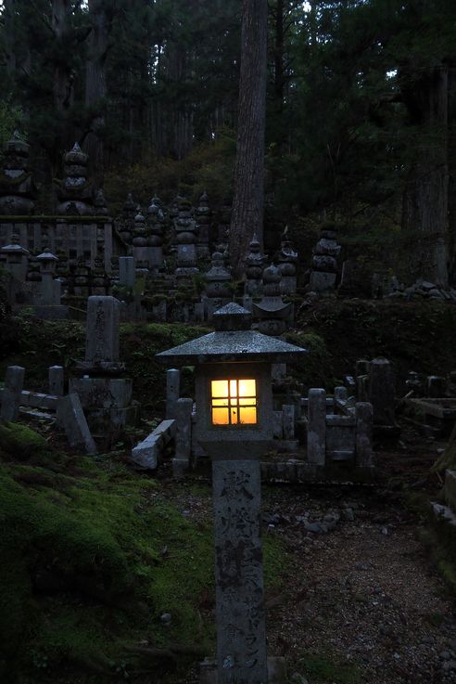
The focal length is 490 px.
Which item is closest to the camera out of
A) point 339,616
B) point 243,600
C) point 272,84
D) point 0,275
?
point 243,600

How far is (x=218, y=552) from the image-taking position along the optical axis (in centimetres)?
331

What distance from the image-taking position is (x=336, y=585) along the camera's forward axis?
4.66 metres

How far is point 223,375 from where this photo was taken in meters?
3.32

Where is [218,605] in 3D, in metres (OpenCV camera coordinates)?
(-0.06, 1.76, 3.28)

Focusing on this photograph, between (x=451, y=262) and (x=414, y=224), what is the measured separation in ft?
9.45

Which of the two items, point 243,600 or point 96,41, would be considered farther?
point 96,41

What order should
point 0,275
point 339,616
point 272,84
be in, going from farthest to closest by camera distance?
point 272,84, point 0,275, point 339,616

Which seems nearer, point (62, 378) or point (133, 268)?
point (62, 378)

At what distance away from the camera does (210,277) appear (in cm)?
1236

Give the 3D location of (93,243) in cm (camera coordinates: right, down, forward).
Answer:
(-447, -326, 1630)

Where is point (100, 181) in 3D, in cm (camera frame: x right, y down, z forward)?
(-751, -944, 2897)

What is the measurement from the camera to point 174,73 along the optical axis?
37469 mm

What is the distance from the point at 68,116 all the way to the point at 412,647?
27.6 m

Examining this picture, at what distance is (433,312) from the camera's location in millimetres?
14227

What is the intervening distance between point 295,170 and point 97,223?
8679 mm

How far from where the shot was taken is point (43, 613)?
3391 millimetres

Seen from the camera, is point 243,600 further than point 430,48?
No

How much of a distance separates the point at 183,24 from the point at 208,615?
37774mm

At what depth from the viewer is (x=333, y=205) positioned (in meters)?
20.6

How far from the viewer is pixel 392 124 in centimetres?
1307

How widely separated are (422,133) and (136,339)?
8.12m

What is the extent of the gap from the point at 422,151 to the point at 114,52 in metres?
27.6
